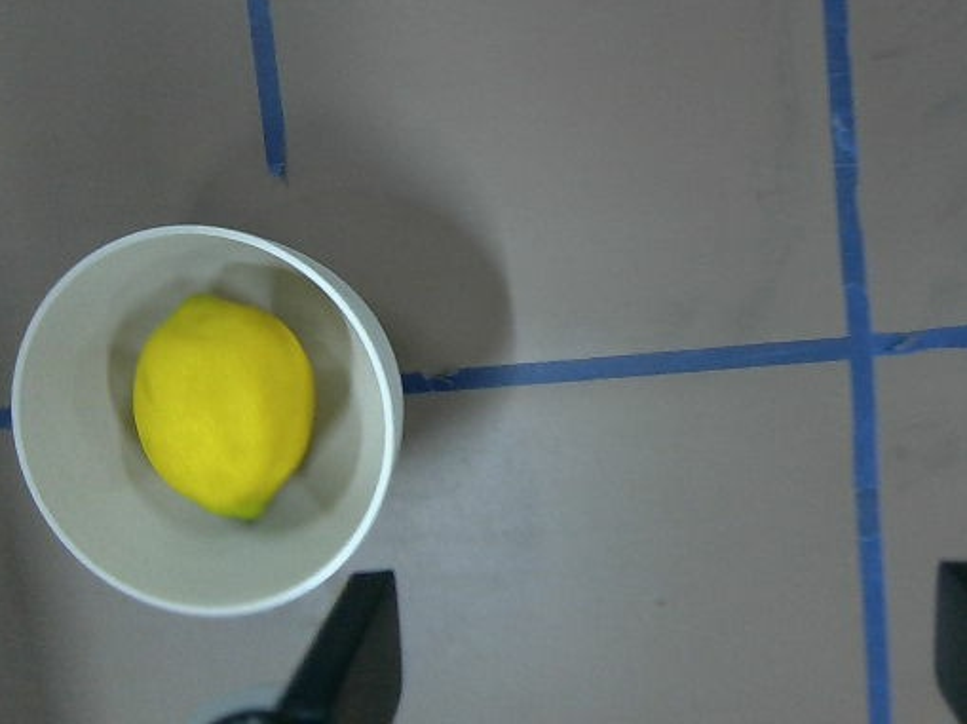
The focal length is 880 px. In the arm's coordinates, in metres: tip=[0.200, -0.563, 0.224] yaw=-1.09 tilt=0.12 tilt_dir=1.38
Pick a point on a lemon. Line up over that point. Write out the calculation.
Lemon: at (223, 390)
Where the gripper would land: (673, 379)
Gap right in the picture: about -0.174 m
Gap up in the picture: about 0.006 m
Picture right, in the arm's axes = (cos(yaw), sin(yaw)) = (cos(-1.09), sin(-1.09)) = (0.462, -0.887)
Picture up, in the arm's axes = (-sin(yaw), cos(yaw)) = (0.887, 0.462)
Move = gap right * picture right + gap up * picture up = -0.174 * (0.462, -0.887) + 0.006 * (0.887, 0.462) = (-0.075, 0.157) m
New position = tip + move = (0.200, -0.563) + (-0.075, 0.157) = (0.125, -0.406) m
Length of the move = sqrt((-0.075)^2 + 0.157^2) = 0.174 m
Lined up already (within 0.02 m)? 0.174 >= 0.02, so no
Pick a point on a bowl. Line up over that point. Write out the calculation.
Bowl: at (181, 557)
Where the gripper would land: (673, 379)
Gap right in the picture: about -0.201 m
Gap up in the picture: about -0.065 m
Picture right, in the arm's axes = (cos(yaw), sin(yaw)) = (cos(-1.09), sin(-1.09)) = (0.462, -0.887)
Picture up, in the arm's axes = (-sin(yaw), cos(yaw)) = (0.887, 0.462)
Move = gap right * picture right + gap up * picture up = -0.201 * (0.462, -0.887) + (-0.065) * (0.887, 0.462) = (-0.151, 0.148) m
New position = tip + move = (0.200, -0.563) + (-0.151, 0.148) = (0.049, -0.415) m
Length of the move = sqrt((-0.151)^2 + 0.148^2) = 0.211 m
Lined up already (within 0.02 m)? 0.211 >= 0.02, so no
